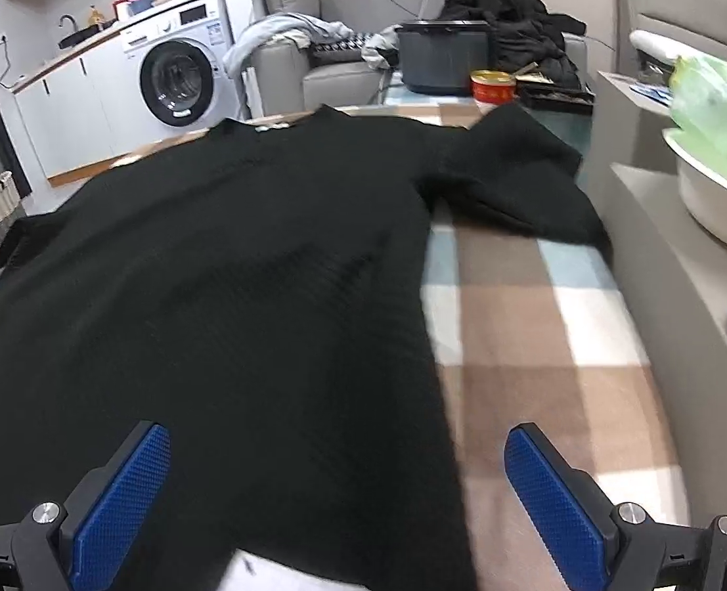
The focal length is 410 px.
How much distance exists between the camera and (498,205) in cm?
30.1

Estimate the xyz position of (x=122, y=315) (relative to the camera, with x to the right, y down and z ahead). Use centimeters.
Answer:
(-18.2, 1.4, 26.6)

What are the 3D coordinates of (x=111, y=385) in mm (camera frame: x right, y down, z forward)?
(-161, 57, 218)

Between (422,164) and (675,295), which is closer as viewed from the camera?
(675,295)

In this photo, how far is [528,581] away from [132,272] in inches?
13.92

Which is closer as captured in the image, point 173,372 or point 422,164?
point 173,372

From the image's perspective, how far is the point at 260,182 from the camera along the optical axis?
1.345 feet

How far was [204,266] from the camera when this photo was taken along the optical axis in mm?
296

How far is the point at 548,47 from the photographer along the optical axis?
111.6 centimetres

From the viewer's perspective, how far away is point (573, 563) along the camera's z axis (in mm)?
65

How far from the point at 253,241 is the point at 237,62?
1670 mm

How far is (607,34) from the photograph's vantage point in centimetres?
176.1

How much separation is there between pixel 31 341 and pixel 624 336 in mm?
451

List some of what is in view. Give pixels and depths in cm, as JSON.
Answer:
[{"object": "red tin", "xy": [494, 88], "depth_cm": 92.0}, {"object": "grey pot", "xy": [440, 55], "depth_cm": 96.5}]

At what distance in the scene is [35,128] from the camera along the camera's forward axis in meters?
2.056

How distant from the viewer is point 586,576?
0.059m

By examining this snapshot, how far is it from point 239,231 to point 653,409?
1.078ft

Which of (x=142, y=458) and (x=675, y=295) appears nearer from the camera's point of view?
(x=142, y=458)
